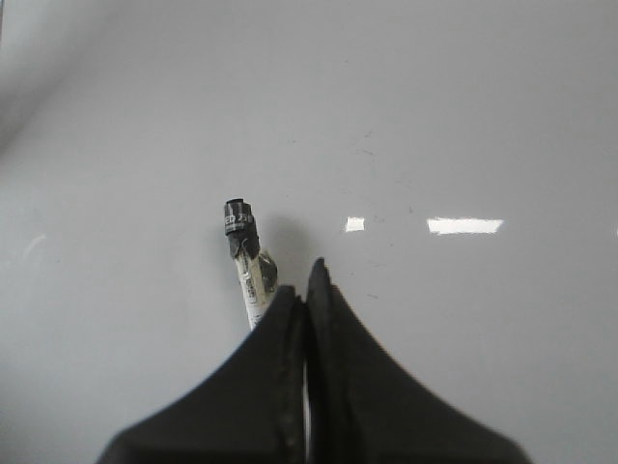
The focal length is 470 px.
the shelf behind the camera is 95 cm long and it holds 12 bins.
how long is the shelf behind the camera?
the shelf is 95 cm long.
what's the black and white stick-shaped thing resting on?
a shiny pale surface
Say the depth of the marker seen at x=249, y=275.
That's 32.8 centimetres.
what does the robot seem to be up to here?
it looks like the gripper is reaching for a marker-like object, maybe to pick it up.
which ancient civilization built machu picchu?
machu picchu was built by the inca.
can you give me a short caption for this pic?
gripper near a black and white marker-like object
